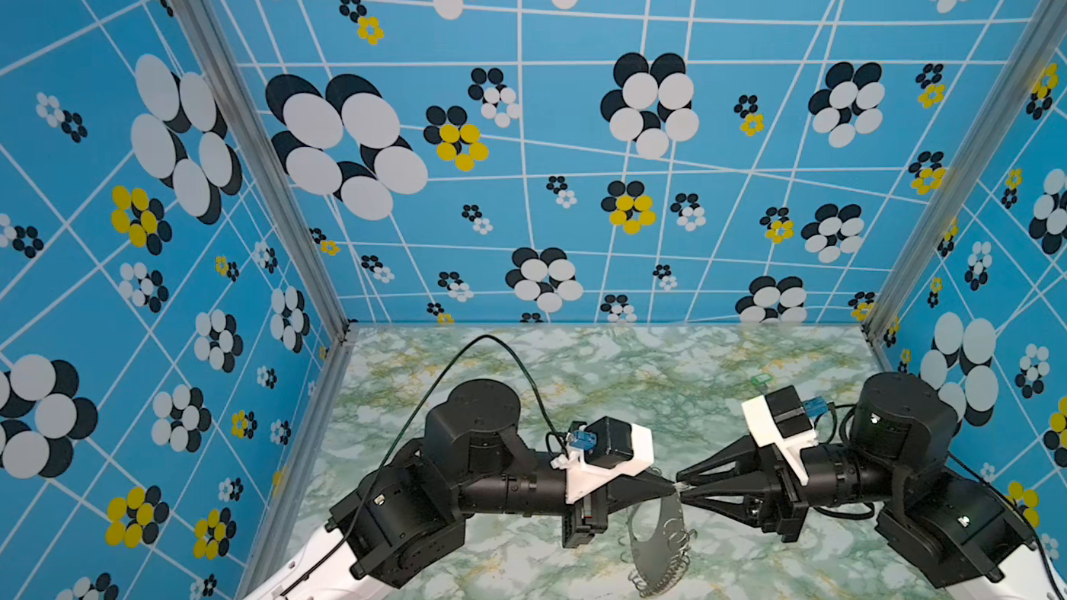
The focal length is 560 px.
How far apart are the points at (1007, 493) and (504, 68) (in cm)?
103.4
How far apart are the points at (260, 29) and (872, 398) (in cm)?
93.9
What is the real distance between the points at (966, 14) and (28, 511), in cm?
130.6
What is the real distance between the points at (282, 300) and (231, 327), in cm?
17.6
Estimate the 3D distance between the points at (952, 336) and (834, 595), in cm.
52.4
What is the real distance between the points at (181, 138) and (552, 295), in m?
0.678
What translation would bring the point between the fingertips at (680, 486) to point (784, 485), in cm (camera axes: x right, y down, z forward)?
8.4, -0.9, -4.1
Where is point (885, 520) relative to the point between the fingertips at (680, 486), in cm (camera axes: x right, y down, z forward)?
16.4, 1.8, -5.6
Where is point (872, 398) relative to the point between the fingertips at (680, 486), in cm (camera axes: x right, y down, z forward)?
14.4, -8.6, -7.2
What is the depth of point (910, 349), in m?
1.148
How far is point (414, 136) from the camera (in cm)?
94.1
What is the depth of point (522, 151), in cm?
96.4
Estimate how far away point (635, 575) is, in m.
0.657
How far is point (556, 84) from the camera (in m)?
0.884
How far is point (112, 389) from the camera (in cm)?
66.6
